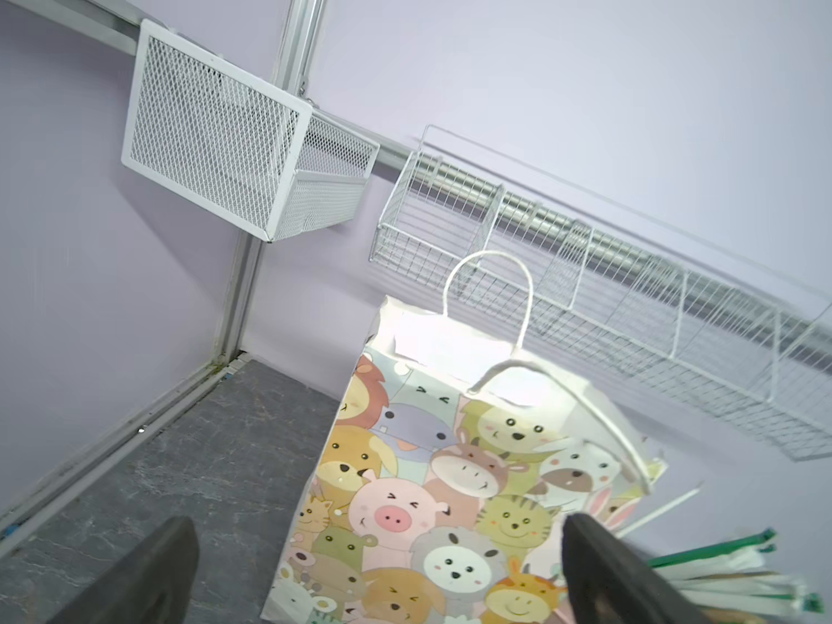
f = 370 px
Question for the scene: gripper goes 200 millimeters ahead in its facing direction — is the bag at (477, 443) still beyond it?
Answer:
No.
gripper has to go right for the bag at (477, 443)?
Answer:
Yes.
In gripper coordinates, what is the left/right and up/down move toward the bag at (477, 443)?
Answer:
71 millimeters right, 84 millimeters down.
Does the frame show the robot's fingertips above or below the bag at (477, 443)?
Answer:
Below.
